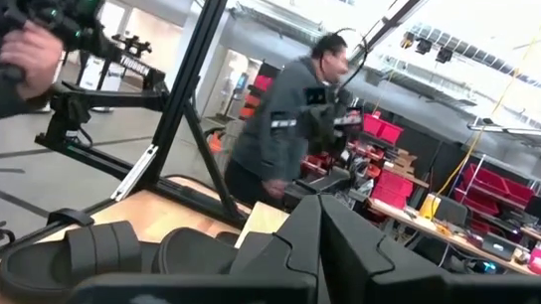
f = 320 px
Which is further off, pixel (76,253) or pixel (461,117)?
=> pixel (461,117)
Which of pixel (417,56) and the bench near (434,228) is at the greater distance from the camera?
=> pixel (417,56)
